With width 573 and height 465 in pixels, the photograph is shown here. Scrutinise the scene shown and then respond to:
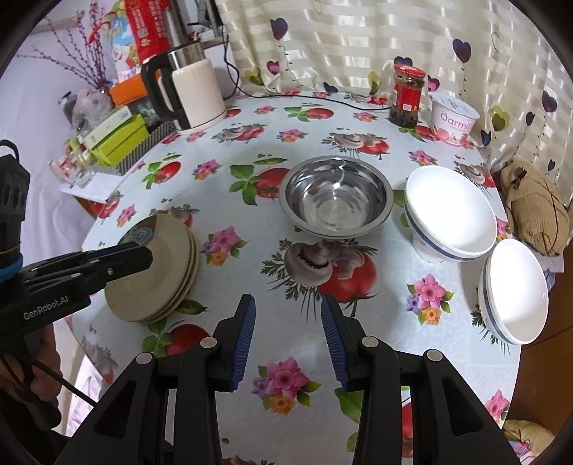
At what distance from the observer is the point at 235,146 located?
0.389m

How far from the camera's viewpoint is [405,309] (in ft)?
0.623

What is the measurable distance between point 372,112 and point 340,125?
117mm

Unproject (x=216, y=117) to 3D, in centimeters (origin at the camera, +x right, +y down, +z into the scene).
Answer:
(-17.4, -31.4, 46.8)

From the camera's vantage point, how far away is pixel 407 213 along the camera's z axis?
0.181 m

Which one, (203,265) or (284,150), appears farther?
(284,150)

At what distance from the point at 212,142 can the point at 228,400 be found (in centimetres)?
45.2

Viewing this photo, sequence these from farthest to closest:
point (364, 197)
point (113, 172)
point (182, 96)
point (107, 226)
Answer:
point (113, 172), point (182, 96), point (107, 226), point (364, 197)

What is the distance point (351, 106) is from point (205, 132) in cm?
35.8

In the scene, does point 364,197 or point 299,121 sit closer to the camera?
point 364,197

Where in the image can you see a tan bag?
(534,207)

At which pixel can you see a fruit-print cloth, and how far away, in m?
(251, 149), 0.372 m

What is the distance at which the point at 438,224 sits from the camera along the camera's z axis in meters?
0.202

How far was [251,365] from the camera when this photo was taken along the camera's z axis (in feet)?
0.605

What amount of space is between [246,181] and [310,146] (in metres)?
0.129

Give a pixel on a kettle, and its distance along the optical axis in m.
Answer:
(189, 93), 0.384 m

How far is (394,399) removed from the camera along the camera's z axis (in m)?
0.046

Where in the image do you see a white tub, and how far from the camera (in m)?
(452, 117), 0.279 m

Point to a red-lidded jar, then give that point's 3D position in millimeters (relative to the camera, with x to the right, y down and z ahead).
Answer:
[407, 94], at (235, -289, 306)

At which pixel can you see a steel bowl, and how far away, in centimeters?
[335,195], 27.7 centimeters

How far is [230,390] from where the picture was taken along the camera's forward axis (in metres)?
0.062

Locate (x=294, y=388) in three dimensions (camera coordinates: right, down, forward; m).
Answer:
(0.008, 0.132, 0.167)

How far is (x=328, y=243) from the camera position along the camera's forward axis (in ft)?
0.804
